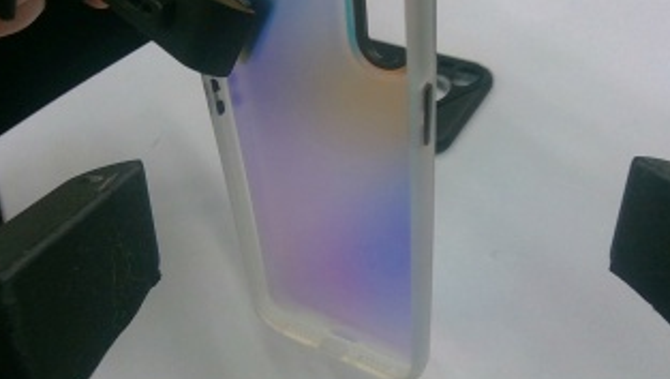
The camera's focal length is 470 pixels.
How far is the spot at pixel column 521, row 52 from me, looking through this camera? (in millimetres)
Somewhere near 323 millimetres.
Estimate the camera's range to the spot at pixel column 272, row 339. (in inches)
Approximately 9.9 inches.
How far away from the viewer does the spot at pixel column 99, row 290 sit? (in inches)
Around 2.8 inches.
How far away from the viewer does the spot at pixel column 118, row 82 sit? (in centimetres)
Close to 45.0 centimetres.
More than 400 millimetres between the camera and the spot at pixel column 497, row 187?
No
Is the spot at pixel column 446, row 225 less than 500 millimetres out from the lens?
Yes
